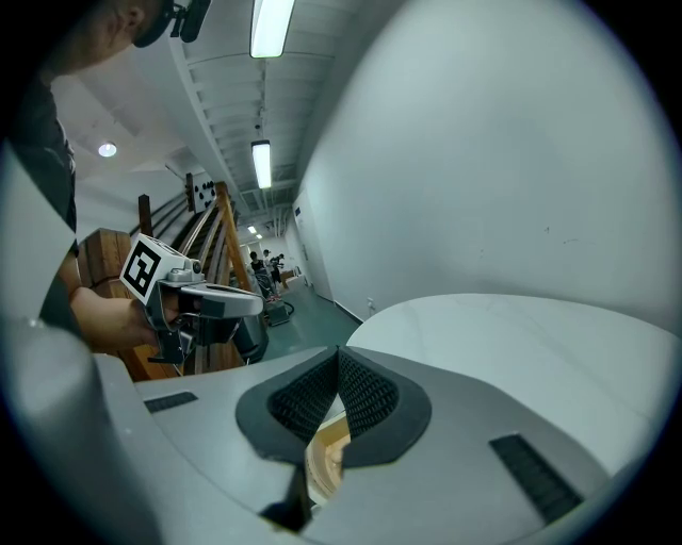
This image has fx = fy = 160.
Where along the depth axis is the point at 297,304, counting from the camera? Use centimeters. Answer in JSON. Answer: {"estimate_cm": 325.5}
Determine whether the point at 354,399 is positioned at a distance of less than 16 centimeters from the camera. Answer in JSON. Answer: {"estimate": true}
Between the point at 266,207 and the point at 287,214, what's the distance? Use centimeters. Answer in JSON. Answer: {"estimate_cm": 56.1}
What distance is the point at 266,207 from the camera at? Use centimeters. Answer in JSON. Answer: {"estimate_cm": 343.9}
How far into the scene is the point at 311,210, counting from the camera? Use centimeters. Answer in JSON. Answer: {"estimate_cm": 231.1}
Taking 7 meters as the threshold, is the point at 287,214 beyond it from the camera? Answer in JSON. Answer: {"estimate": false}
